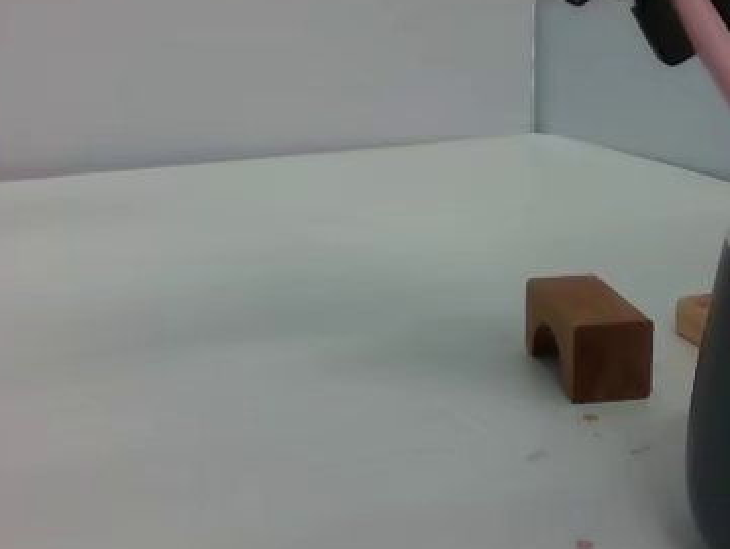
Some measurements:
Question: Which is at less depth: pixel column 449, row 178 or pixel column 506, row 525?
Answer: pixel column 506, row 525

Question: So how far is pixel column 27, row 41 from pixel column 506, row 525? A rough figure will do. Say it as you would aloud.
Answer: fifty-eight centimetres

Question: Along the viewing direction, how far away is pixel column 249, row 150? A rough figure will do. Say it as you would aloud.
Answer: eighty-nine centimetres

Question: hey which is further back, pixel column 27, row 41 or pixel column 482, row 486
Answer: pixel column 27, row 41

